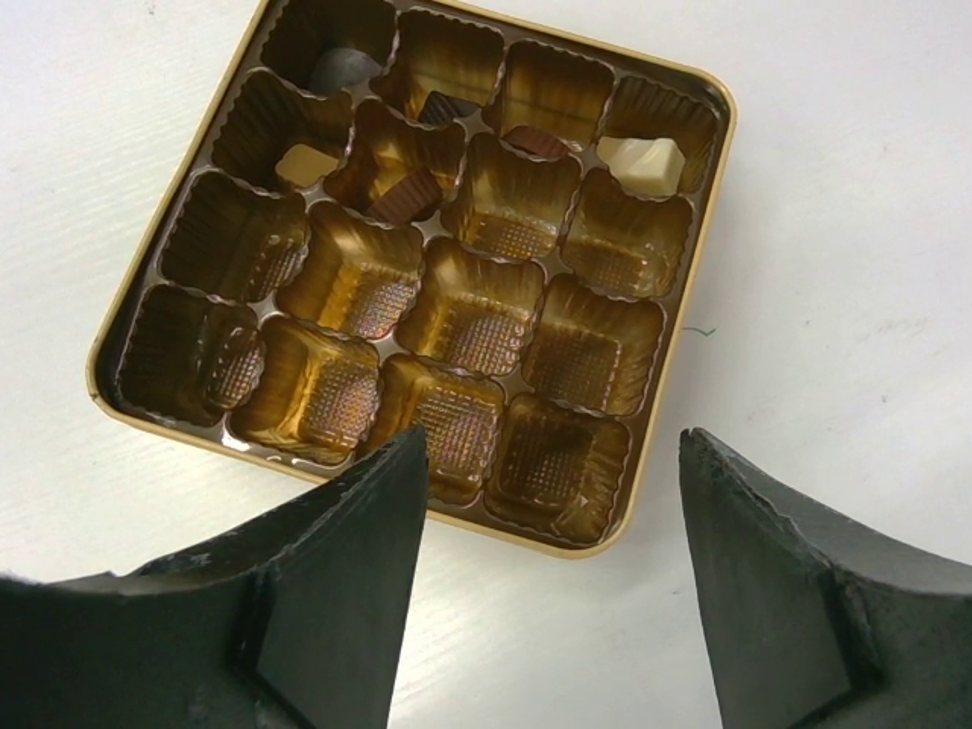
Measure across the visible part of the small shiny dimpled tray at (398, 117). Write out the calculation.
Physical size ≈ 17.9 cm
Opposite edges: (174, 183), (679, 327)
Apparent size = √((679 - 174)² + (327 - 183)²) = 525 px
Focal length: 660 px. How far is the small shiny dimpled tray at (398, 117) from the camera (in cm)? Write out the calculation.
Distance from the camera = focal length · physical size / apparent size = 660 · 17.9 / 525 = 22.5 cm
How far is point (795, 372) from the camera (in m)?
0.28
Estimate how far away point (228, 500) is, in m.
0.25
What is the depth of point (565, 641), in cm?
24.8
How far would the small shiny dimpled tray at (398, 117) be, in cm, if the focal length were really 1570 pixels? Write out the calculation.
Distance from the camera = focal length · physical size / apparent size = 1570 · 17.9 / 525 = 53.5 cm
